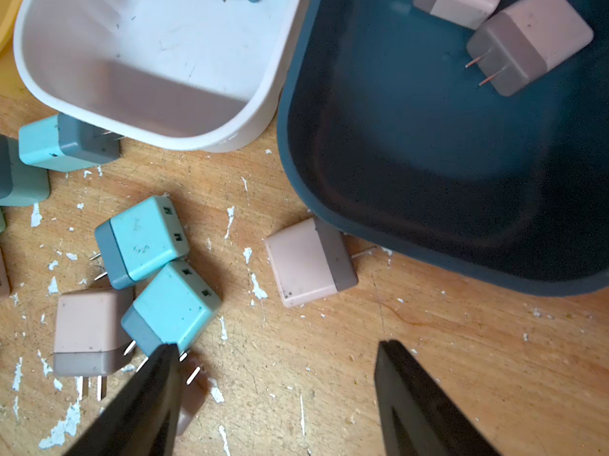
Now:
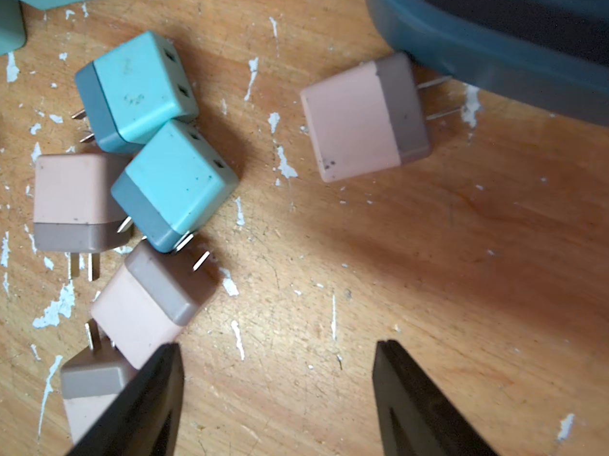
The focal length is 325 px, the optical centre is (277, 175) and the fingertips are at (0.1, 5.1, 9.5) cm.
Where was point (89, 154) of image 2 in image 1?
[103, 292]
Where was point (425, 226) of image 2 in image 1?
[365, 332]
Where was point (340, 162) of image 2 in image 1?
[295, 293]
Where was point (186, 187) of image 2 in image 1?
[182, 317]
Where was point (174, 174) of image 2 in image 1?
[172, 306]
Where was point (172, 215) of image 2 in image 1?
[170, 339]
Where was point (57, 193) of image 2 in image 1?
[75, 326]
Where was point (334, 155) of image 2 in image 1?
[291, 287]
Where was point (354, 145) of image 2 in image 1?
[303, 280]
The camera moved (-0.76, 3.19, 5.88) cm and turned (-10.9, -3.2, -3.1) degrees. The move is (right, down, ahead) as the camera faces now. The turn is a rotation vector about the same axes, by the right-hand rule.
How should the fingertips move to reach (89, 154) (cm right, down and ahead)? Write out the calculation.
Same point in image 1: (103, 292)
Lens distortion: small, but non-square pixels can throw off triangulation
Depth by eye ≈ 15.9 cm
Right of the camera = (x - centre x) * depth / focal length = (89 - 277) * 15.9 / 325 = -9.2 cm
Down from the camera = (y - centre y) * depth / focal length = (154 - 175) * 15.9 / 325 = -1.0 cm
From the fingertips = (right, down, depth) - fingertips = (-9.2, -1.0, 15.9) - (0.1, 5.1, 9.5) = (-9.3, -6.1, 6.4) cm
Would closing now pinch that exact spot? no
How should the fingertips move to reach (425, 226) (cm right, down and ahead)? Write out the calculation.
Same point in image 1: (365, 332)
Lens distortion: small
With the camera's turn undone = (365, 332) rotated by (10.9, 3.2, 3.1) degrees = (371, 268)
Shift in x = 371 - 425 = -54 px
Pixels from centre = 371 - 277 = 94 px
Depth = (focal length * move right - pixels from centre * move ahead) / shift = (325 * (-0.76) - 94 * 5.88) / (-54) = (-247 - 552.72) / (-54) = -799.72 / (-54) = 14.8 cm
Right of the camera = (x - centre x) * depth / focal length = (425 - 277) * 14.8 / 325 = 6.7 cm
Down from the camera = (y - centre y) * depth / focal length = (226 - 175) * 14.8 / 325 = 2.3 cm
From the fingertips = (right, down, depth) - fingertips = (6.7, 2.3, 14.8) - (0.1, 5.1, 9.5) = (6.6, -2.8, 5.3) cm
Would closing now pinch that exact spot? no
